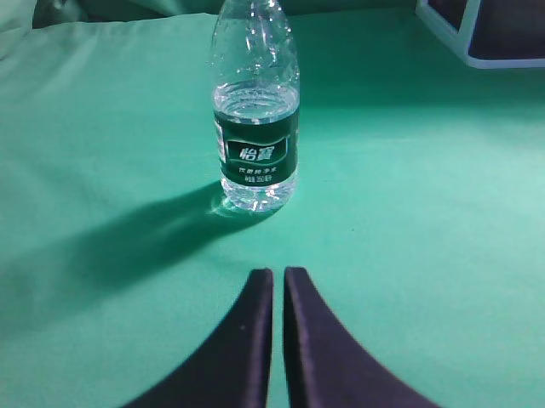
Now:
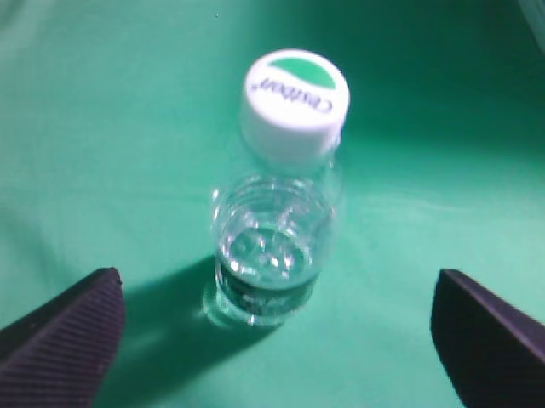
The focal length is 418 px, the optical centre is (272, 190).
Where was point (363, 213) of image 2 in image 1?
[332, 148]
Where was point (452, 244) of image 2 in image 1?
[404, 158]
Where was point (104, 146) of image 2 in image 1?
[127, 130]
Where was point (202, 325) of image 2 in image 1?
[213, 217]
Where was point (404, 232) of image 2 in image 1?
[366, 155]
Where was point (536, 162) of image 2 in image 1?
[462, 110]
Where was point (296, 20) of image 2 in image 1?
hidden
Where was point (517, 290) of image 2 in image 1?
[459, 177]
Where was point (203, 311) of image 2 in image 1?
[213, 211]
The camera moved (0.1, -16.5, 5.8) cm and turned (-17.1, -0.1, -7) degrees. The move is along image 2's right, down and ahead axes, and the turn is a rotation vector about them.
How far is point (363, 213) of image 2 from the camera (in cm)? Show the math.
Same point in image 1: (332, 148)
Lens distortion: small
With the camera's turn undone = (332, 148) rotated by (17.1, 0.1, 7) degrees = (350, 23)
Parallax in y = 23 - 213 = -190 px
Pixels from centre = 23 - 190 = -167 px
Depth = (focal length · move down - pixels from centre · move ahead) / parallax = (418 · (-16.5) - (-167) · 5.8) / (-190) = (-6897 - (-968.6)) / (-190) = -5928.4 / (-190) = 31.2 cm
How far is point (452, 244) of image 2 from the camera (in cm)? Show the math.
Same point in image 1: (404, 158)
Lens distortion: small
With the camera's turn undone = (404, 158) rotated by (17.1, 0.1, 7) degrees = (424, 44)
Parallax in y = 44 - 244 = -200 px
Pixels from centre = 44 - 190 = -146 px
Depth = (focal length · move down - pixels from centre · move ahead) / parallax = (418 · (-16.5) - (-146) · 5.8) / (-200) = (-6897 - (-846.8)) / (-200) = -6050.2 / (-200) = 30.3 cm
